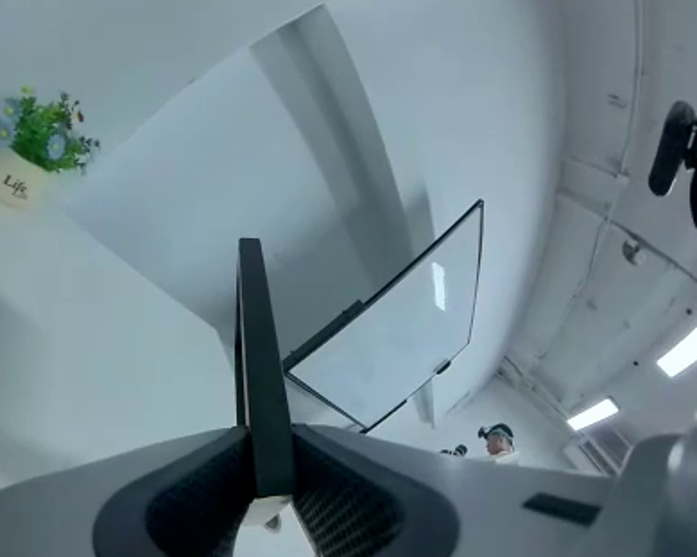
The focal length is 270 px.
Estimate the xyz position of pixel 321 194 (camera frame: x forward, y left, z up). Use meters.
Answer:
(0.905, 0.083, 0.286)

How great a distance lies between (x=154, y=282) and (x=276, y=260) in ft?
1.375

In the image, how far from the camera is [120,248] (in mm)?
563

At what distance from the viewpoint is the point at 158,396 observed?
0.295 metres

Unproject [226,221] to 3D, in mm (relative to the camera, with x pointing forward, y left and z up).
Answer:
(739, 353, 178)

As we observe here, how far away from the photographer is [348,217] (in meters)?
1.028

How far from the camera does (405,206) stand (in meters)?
0.967

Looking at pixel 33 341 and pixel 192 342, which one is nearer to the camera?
pixel 33 341

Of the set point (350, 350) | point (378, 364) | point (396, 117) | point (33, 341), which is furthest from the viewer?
point (378, 364)

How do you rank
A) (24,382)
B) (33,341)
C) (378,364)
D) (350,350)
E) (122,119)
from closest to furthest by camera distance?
(24,382) < (33,341) < (122,119) < (350,350) < (378,364)

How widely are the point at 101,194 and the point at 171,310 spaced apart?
1.158 ft

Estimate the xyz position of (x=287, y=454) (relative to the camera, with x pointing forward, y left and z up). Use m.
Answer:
(0.090, 0.020, -0.067)

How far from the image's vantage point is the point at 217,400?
446 millimetres

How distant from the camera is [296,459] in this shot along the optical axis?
9.1cm

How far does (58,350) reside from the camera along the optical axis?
17.5 centimetres

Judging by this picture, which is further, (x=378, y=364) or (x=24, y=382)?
(x=378, y=364)

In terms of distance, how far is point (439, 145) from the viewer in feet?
3.088

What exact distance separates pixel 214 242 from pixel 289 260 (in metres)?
0.290

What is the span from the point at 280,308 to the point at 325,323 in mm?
281

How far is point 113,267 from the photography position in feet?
1.300

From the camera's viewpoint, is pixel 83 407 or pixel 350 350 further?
pixel 350 350

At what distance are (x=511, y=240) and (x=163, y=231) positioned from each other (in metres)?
2.065

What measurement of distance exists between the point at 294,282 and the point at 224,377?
1.726ft
